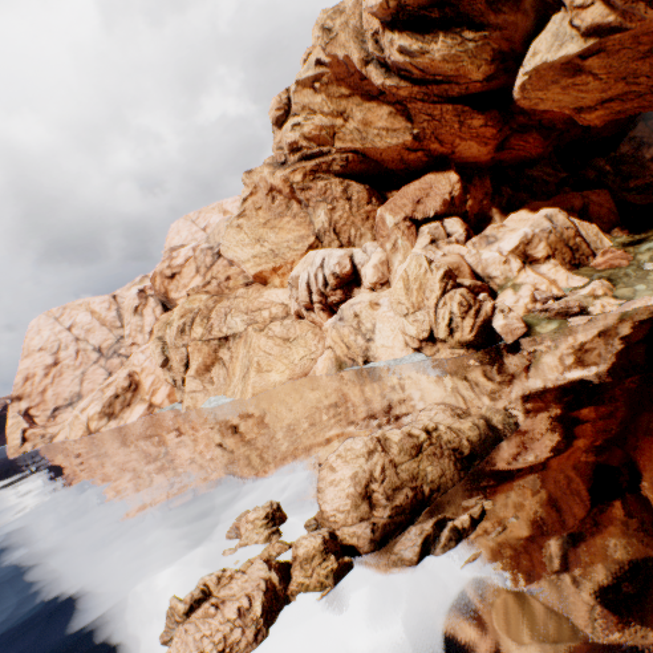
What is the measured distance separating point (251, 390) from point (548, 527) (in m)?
40.8

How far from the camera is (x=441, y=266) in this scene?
33.0m

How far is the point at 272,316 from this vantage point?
57728 mm

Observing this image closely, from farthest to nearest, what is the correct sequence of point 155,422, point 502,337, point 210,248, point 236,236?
point 210,248, point 236,236, point 155,422, point 502,337

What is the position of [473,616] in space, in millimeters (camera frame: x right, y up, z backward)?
(3077, -6103, -8614)

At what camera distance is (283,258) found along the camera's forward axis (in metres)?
59.0

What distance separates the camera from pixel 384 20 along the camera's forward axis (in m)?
33.2

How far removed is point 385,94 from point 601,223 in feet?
79.2

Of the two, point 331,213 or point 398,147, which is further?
point 331,213

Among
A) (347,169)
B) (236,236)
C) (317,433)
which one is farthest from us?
(236,236)

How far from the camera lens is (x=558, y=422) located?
52.7ft

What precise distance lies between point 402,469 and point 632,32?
29.5 metres

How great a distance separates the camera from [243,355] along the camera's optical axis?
5454cm

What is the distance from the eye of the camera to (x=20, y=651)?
1296 centimetres

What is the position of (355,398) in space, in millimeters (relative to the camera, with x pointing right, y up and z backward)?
(2053, -5321, -30643)

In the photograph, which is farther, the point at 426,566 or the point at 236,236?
the point at 236,236

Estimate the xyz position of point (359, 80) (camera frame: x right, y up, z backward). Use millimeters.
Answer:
(3069, 23428, -42234)

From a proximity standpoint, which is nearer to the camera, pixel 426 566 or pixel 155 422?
pixel 426 566

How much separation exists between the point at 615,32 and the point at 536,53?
15.0 feet

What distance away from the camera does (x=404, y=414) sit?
2319 cm

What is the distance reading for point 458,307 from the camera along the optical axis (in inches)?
1220

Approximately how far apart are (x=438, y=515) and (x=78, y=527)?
69.8 ft

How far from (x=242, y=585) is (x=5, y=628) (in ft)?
35.3
